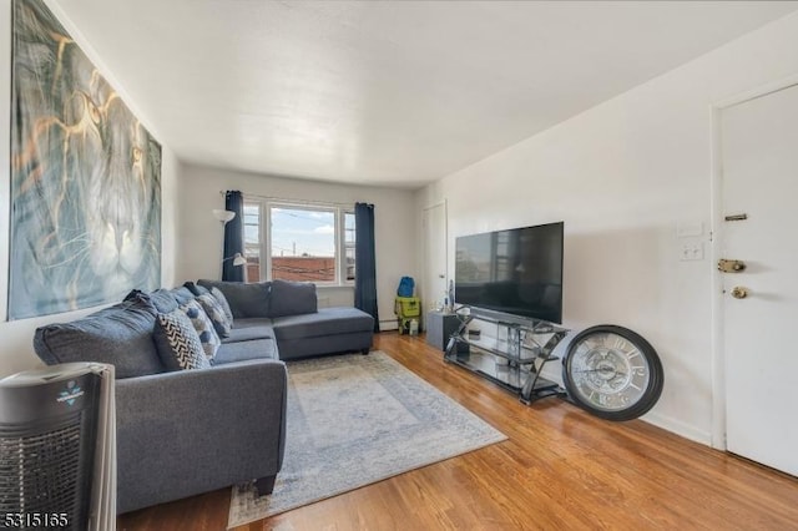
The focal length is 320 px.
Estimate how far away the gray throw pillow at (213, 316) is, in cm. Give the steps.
Edges: (202, 294), (228, 336)
Physical size ≈ 42.8 cm
Apparent size = √((228 - 202)² + (336 - 294)²) = 49 px
Distance = focal length · physical size / apparent size = 320 · 42.8 / 49 = 279.5 cm
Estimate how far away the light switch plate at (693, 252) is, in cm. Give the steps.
Edges: (679, 251), (703, 251)
Physical size ≈ 15.7 cm
Apparent size = 703 - 679 = 24 px
Distance = focal length · physical size / apparent size = 320 · 15.7 / 24 = 209.3 cm
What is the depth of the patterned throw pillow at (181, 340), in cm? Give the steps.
Edges: (165, 313), (189, 370)
Physical size ≈ 31.2 cm
Apparent size = √((189 - 165)² + (370 - 313)²) = 62 px
Distance = focal length · physical size / apparent size = 320 · 31.2 / 62 = 161.0 cm
